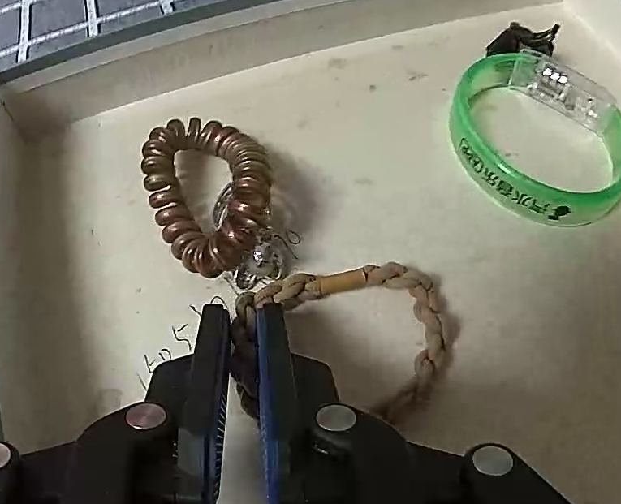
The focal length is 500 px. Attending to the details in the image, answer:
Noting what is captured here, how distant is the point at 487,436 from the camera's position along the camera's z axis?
4.87 inches

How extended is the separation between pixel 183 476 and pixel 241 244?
73mm

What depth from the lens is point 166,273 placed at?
14.5 cm

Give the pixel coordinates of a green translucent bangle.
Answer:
[541,142]

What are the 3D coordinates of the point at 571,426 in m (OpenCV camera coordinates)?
(0.076, 0.051, 0.124)

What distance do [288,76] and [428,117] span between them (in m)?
0.057

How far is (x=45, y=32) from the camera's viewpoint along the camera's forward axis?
217mm

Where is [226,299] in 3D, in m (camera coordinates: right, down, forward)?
(-0.024, 0.014, 0.141)

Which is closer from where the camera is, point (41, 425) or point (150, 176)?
point (41, 425)

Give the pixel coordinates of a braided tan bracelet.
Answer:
(427,326)

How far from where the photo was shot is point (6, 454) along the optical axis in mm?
63

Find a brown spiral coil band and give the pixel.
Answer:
[200,195]

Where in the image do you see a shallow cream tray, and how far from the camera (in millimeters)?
[524, 394], 129 millimeters

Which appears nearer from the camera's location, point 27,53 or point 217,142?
point 217,142

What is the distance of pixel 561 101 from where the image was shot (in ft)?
0.593

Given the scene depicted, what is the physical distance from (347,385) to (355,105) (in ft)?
0.340

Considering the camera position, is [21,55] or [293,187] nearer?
[293,187]

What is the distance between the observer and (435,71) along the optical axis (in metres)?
0.193

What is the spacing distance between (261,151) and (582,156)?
12.4cm

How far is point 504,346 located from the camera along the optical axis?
0.136 m

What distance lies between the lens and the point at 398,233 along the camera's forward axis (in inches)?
6.06
